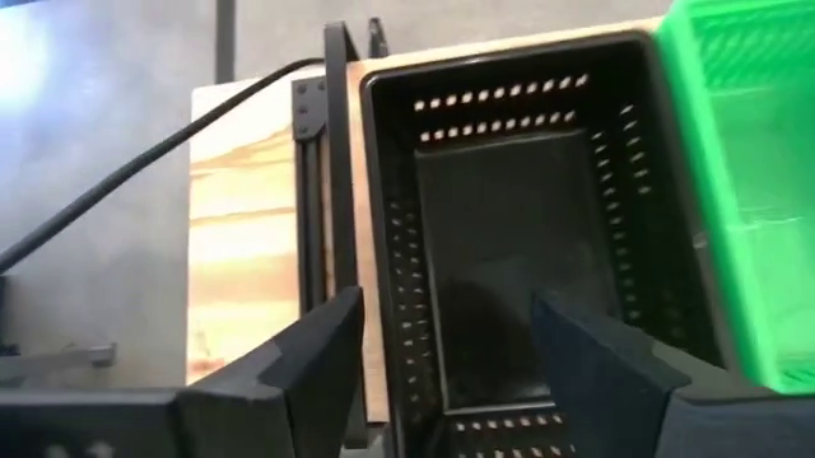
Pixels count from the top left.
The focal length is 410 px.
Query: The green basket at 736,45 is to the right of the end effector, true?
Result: yep
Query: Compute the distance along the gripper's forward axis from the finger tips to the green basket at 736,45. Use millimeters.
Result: 114 millimeters
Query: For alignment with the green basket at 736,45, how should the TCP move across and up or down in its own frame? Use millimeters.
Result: right by 142 millimeters, up by 73 millimeters
